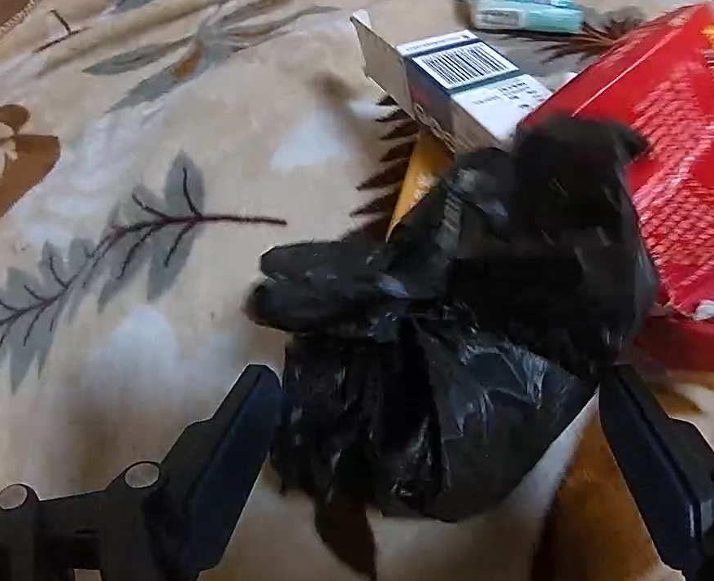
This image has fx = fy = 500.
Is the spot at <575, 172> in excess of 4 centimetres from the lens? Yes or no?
yes
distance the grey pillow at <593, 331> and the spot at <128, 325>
I'd need a view that shows the grey pillow, and this one doesn't.
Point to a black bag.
<453, 348>
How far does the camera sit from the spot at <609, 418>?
roughly 9.4 centimetres
